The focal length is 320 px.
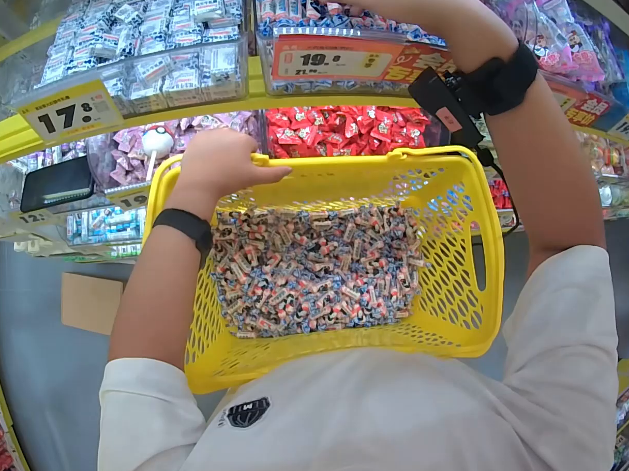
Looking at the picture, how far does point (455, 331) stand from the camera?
1.565 feet

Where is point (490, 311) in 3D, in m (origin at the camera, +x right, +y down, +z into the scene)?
(0.269, 0.114, 0.420)

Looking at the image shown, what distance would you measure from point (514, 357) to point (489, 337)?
0.715ft

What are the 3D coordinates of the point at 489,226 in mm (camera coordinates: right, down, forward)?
(265, -14, 426)

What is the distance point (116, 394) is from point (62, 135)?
9.87 inches

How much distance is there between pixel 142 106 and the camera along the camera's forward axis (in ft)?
0.846

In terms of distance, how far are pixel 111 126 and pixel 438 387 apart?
369 millimetres

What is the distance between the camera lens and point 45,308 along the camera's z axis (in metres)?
1.057

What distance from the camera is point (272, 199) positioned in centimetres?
49.7

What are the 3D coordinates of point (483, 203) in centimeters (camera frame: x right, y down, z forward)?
(25.6, -4.7, 42.8)

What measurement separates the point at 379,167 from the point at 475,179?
0.508ft

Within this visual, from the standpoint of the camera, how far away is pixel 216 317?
543 mm

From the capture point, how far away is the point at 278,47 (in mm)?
203

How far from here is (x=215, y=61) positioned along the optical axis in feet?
0.773

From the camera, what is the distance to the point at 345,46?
0.208 m

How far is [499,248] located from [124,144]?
58.4 cm

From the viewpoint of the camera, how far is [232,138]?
1.180 ft
